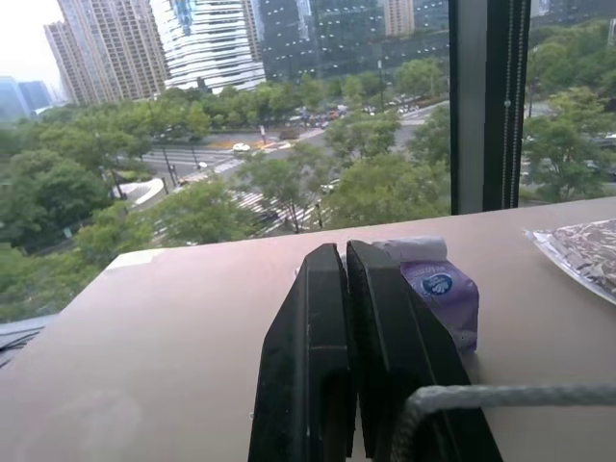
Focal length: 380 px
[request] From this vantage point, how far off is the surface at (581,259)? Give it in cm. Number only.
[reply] 35.8
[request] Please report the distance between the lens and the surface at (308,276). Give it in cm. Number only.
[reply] 7.7
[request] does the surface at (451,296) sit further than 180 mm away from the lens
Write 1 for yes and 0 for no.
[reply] 1
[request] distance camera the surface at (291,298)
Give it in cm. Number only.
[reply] 7.4
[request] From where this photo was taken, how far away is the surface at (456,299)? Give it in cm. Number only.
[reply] 26.2
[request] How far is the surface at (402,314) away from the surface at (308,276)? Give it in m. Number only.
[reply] 0.020
